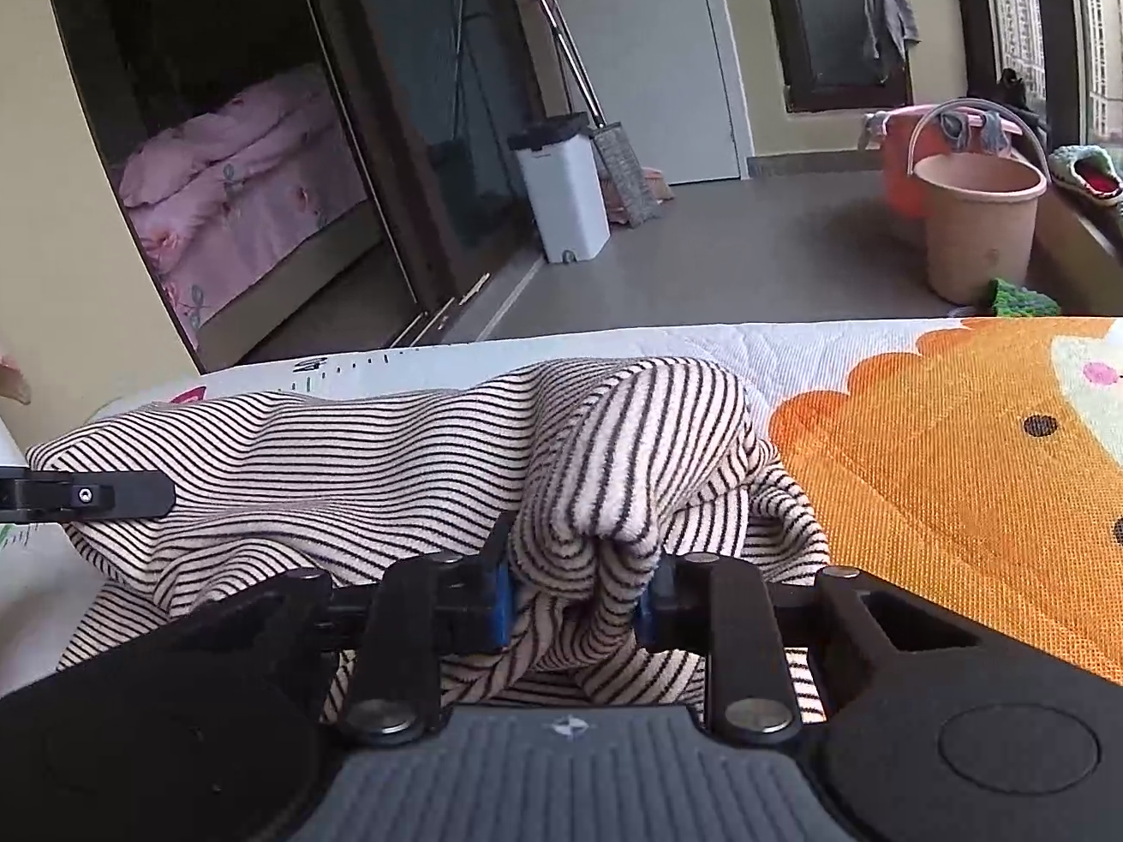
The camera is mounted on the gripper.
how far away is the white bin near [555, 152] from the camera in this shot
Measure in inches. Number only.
63.4

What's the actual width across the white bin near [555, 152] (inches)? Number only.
8.0

